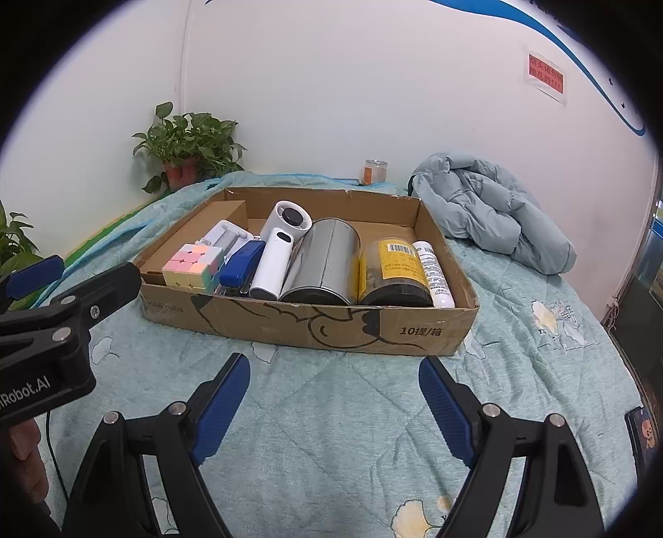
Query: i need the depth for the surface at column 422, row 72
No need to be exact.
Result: 70 centimeters
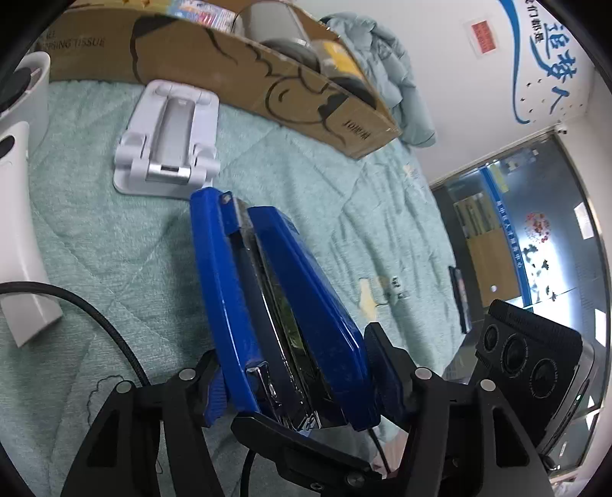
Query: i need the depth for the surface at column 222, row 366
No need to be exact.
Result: 9 centimeters
